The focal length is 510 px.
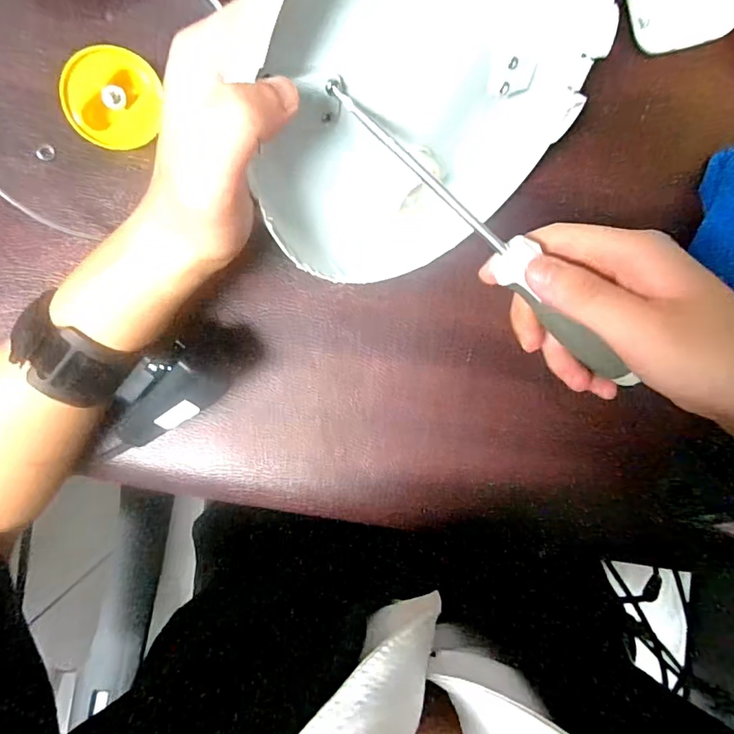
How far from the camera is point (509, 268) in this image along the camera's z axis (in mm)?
224

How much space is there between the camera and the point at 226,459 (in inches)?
12.68

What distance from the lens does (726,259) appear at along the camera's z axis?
33.6cm

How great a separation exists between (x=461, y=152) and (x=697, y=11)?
20.6 centimetres

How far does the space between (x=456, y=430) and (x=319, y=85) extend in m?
0.218

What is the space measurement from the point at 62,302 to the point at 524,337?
21.4 cm

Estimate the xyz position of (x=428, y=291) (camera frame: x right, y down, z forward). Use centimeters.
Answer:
(4.0, -5.0, 33.0)

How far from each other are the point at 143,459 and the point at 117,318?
0.402ft

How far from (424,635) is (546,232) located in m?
0.182

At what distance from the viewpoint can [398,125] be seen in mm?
283

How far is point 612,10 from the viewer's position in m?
0.254

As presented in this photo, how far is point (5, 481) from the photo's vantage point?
10.45 inches

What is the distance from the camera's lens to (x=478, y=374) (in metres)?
0.330

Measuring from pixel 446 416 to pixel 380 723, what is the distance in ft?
0.611

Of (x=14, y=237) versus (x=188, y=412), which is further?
(x=14, y=237)

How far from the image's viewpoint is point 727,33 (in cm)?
34.0

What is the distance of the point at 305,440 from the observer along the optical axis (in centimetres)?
32.5

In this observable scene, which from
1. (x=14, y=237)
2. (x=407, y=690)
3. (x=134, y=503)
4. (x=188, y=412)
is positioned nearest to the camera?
(x=407, y=690)

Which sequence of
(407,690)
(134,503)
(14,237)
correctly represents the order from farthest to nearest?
(134,503) → (14,237) → (407,690)

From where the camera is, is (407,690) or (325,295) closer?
(407,690)

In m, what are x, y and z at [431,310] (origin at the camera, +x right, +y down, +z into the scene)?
(0.042, -0.037, 0.330)

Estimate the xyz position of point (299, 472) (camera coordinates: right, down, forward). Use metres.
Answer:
(-0.043, 0.066, 0.324)

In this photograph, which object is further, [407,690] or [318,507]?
[318,507]
